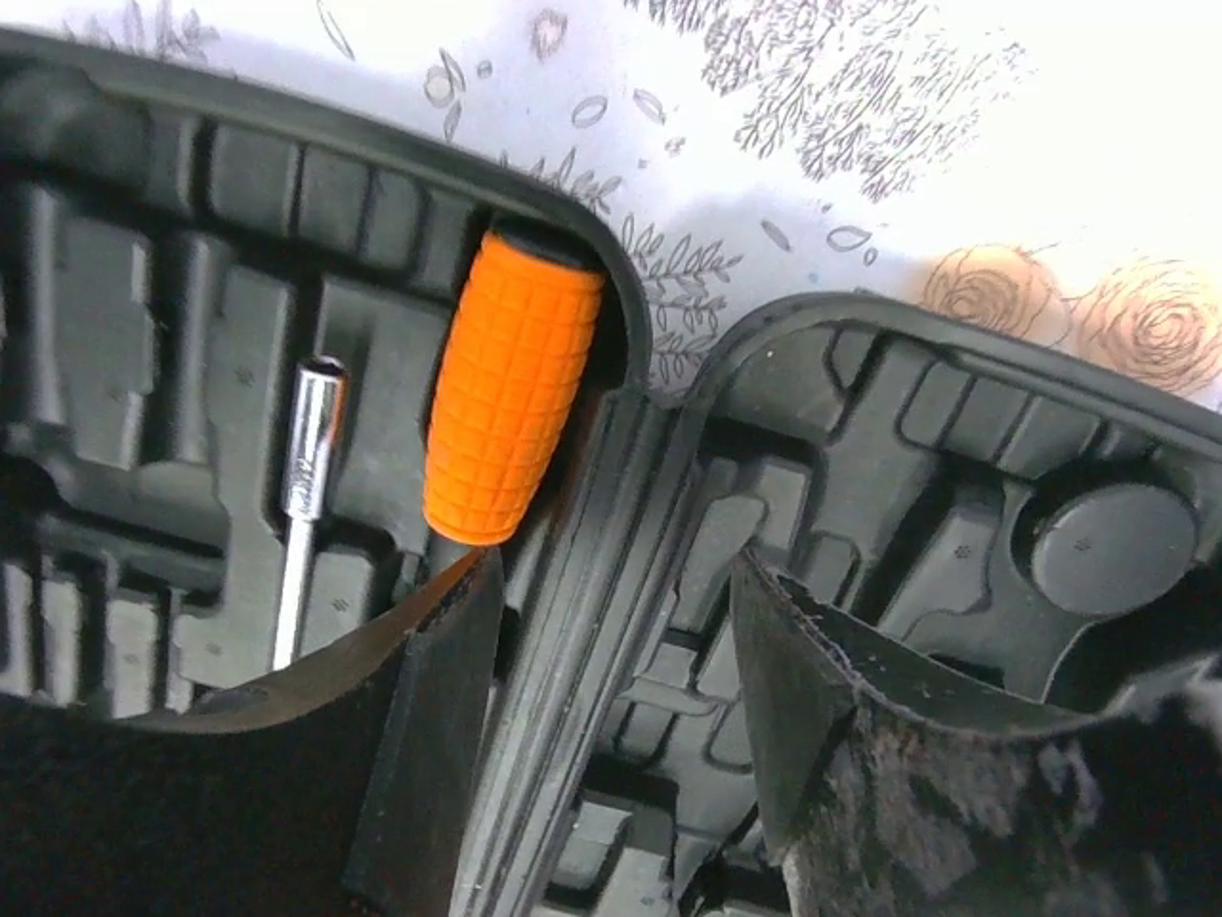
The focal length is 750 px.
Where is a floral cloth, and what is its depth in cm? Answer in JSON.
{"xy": [990, 163], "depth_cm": 15.1}
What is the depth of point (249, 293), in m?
0.14
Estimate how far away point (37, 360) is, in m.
0.15
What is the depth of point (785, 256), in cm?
16.1
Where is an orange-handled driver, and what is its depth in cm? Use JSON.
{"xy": [527, 306], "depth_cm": 13.2}
